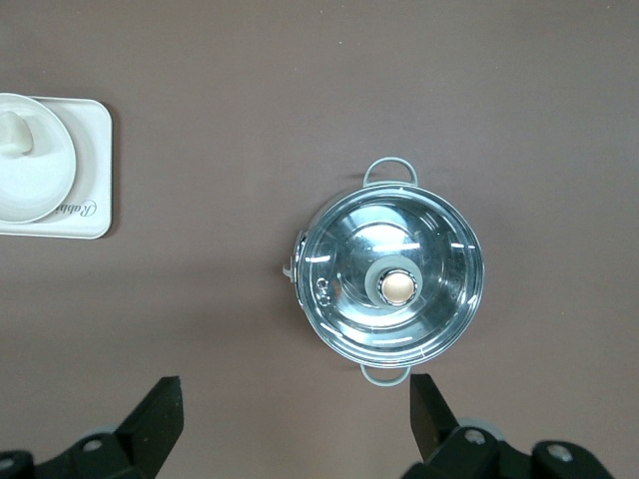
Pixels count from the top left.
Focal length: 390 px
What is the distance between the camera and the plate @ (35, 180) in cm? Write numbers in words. sixty-two centimetres
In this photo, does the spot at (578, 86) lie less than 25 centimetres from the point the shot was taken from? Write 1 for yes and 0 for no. 0
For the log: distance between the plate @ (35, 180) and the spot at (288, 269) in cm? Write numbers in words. forty-four centimetres
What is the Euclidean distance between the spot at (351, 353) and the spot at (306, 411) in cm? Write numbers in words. twenty-one centimetres
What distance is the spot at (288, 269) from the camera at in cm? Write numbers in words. fifty-eight centimetres
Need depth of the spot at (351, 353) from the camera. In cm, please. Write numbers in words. fifty-one centimetres
